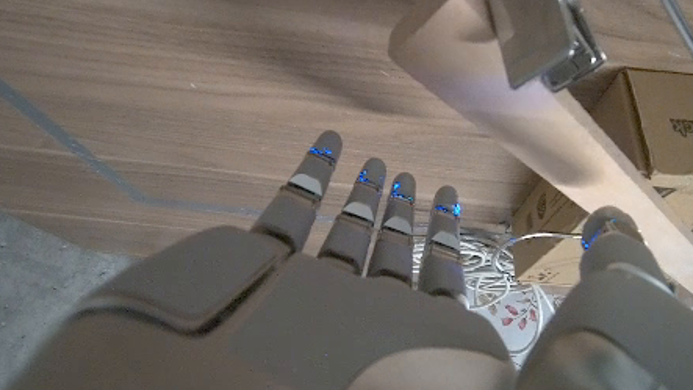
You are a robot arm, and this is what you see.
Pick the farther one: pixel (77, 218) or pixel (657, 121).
Pixel (77, 218)
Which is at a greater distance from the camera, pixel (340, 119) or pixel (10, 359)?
Pixel (10, 359)
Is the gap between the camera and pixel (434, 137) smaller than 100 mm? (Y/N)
N
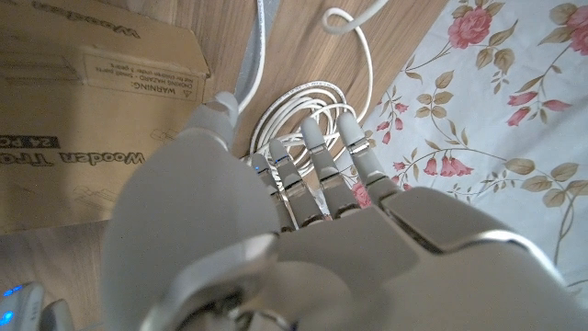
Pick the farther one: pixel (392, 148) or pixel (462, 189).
Pixel (392, 148)
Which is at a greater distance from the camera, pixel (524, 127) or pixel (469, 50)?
Pixel (469, 50)
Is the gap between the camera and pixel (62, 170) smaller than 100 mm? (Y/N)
N
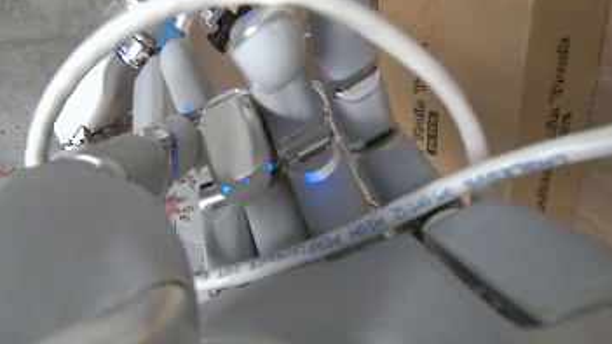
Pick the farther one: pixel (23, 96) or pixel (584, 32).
Pixel (23, 96)
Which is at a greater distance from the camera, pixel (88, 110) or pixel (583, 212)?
Pixel (583, 212)
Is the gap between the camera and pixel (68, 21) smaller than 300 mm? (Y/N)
N
